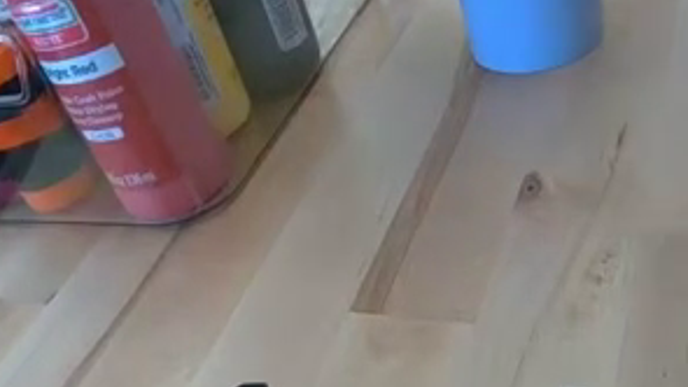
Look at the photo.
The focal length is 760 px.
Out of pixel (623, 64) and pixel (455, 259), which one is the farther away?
Pixel (623, 64) is more distant.
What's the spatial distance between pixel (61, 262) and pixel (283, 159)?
Around 10.7 cm, point to point.
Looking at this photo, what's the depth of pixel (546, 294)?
It's about 23.6 cm away.
